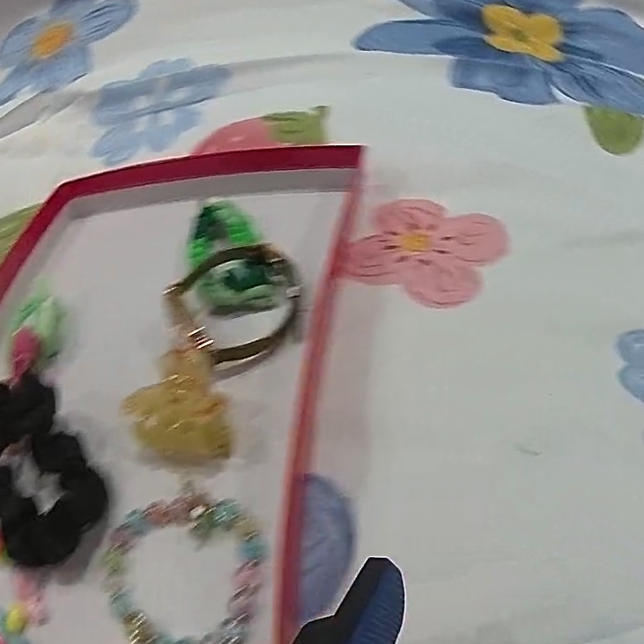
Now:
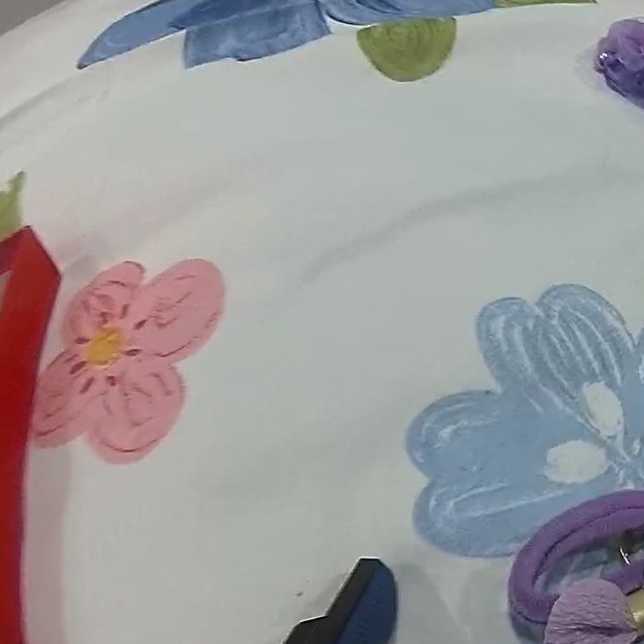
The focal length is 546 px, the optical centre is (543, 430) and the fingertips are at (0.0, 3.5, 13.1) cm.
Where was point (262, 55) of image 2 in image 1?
[513, 99]
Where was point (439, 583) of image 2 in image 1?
[627, 409]
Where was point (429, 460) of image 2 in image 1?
[627, 355]
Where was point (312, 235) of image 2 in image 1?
[563, 228]
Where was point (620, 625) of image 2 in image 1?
out of view
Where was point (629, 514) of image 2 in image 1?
out of view
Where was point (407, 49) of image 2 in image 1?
[614, 131]
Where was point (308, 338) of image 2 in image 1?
[563, 280]
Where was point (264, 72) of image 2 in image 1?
[521, 114]
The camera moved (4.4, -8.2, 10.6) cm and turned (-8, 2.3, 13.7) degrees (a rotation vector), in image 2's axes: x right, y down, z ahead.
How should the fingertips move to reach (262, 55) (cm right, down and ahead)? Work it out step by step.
Same point in image 1: (513, 99)
Lens distortion: too large to triangulate
Depth ≈ 19.6 cm
Right of the camera ≈ -14.0 cm
Down from the camera ≈ -18.7 cm
From the fingertips = (right, down, depth) - fingertips = (-14.0, -18.7, 19.6) - (0.0, 3.5, 13.1) = (-14.0, -22.2, 6.5) cm
Between the fingers? no
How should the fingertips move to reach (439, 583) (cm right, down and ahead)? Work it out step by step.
Same point in image 1: (627, 409)
Lens distortion: small
Without the rotation = (627, 409) rotated by (8, -2.3, -13.7) degrees = (590, 316)
Parallax in y = 316 - 583 = -267 px
Pixels from centre = 316 - 430 = -114 px
Depth = (focal length * move down - pixels from centre * move ahead) / parallax = (546 * (-8.2) - (-114) * 10.6) / (-267) = (-4477.2 - (-1208.4)) / (-267) = -3268.8 / (-267) = 12.2 cm
Right of the camera ≈ -2.4 cm
Down from the camera ≈ 3.6 cm
From the fingertips = (right, down, depth) - fingertips = (-2.4, 3.6, 12.2) - (0.0, 3.5, 13.1) = (-2.4, 0.1, -0.9) cm
Between the fingers? maybe
